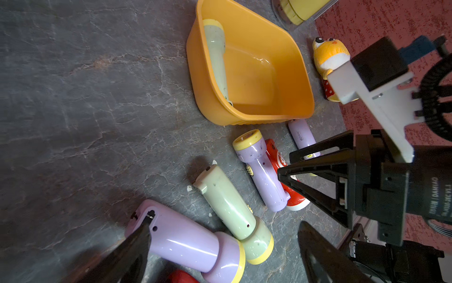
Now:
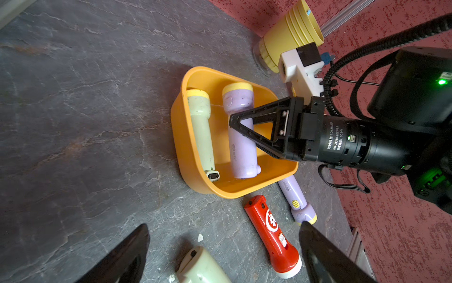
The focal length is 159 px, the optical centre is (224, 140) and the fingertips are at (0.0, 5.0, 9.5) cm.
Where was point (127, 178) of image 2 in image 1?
[148, 98]
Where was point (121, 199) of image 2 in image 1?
[144, 114]
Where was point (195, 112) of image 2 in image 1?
[210, 41]
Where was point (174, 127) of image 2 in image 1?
[190, 60]
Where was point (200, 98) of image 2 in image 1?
[215, 28]
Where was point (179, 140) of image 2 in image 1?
[194, 68]
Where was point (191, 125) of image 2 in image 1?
[207, 51]
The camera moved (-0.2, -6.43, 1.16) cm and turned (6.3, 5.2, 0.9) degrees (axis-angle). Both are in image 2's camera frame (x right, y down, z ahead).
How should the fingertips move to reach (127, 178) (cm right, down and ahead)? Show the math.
Same point in image 1: (148, 98)
Lens distortion: small, but non-square pixels can throw off triangulation
Depth ≈ 17.5 cm
Right of the camera ≈ -10.7 cm
Down from the camera ≈ 3.9 cm
From the fingertips = (right, down, depth) − fingertips = (-10.7, 3.9, 17.5) − (0.0, 5.0, 9.5) = (-10.7, -1.1, 8.0) cm
If I closed now, would that point be between the fingertips? no
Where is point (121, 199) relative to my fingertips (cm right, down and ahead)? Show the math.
Same point in image 1: (144, 114)
Lens distortion: small, but non-square pixels can throw off triangulation
Depth ≈ 16.7 cm
Right of the camera ≈ -10.8 cm
Down from the camera ≈ 5.8 cm
From the fingertips = (right, down, depth) − fingertips = (-10.8, 5.8, 16.7) − (0.0, 5.0, 9.5) = (-10.8, 0.8, 7.2) cm
If I closed now, would that point be between the fingertips? no
